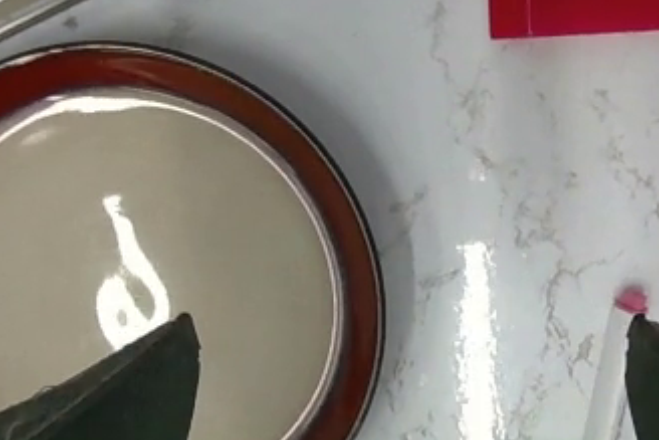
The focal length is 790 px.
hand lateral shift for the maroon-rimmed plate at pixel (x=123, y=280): Left: 4.6 in
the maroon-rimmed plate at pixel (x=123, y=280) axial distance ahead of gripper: 4.3 in
